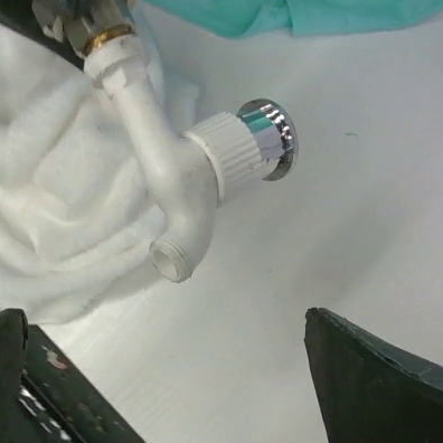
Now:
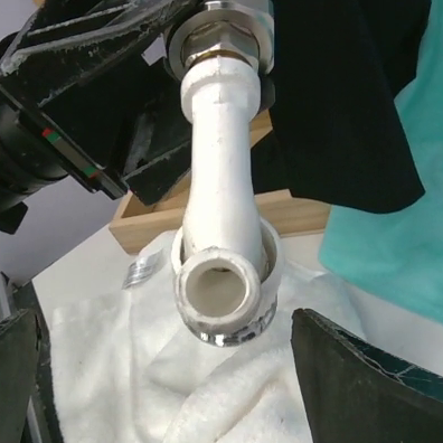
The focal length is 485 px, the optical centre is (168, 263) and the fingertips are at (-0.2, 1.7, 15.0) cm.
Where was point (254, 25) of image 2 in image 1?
out of view
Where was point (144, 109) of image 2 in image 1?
out of view
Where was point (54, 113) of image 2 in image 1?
out of view
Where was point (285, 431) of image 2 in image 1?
[103, 137]
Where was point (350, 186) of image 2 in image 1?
out of view
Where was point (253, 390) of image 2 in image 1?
[70, 108]
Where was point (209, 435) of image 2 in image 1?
[38, 152]
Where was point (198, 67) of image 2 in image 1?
out of view
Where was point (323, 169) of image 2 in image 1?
out of view
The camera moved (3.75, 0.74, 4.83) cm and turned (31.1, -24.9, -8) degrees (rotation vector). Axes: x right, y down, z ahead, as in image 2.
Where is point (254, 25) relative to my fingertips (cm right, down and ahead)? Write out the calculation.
In image 1: out of view, so can't triangulate
Estimated depth ≈ 16.6 cm
Right of the camera = (x - centre x) * depth / focal length = (254 - 168) * 16.6 / 485 = 2.9 cm
Down from the camera = (y - centre y) * depth / focal length = (25 - 263) * 16.6 / 485 = -8.1 cm
From the fingertips = (right, down, depth) - fingertips = (2.9, -8.1, 16.6) - (-0.2, 1.7, 15.0) = (3.1, -9.8, 1.6) cm
Is that point where the fingertips would close? no
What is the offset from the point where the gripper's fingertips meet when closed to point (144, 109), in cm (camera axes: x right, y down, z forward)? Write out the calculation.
In image 1: out of view, so can't triangulate
Estimated depth ≈ 24.6 cm
Right of the camera = (x - centre x) * depth / focal length = (144 - 168) * 24.6 / 485 = -1.2 cm
Down from the camera = (y - centre y) * depth / focal length = (109 - 263) * 24.6 / 485 = -7.8 cm
From the fingertips = (right, down, depth) - fingertips = (-1.2, -7.8, 24.6) - (-0.2, 1.7, 15.0) = (-1.0, -9.5, 9.6) cm
Is that point where the fingertips would close? no
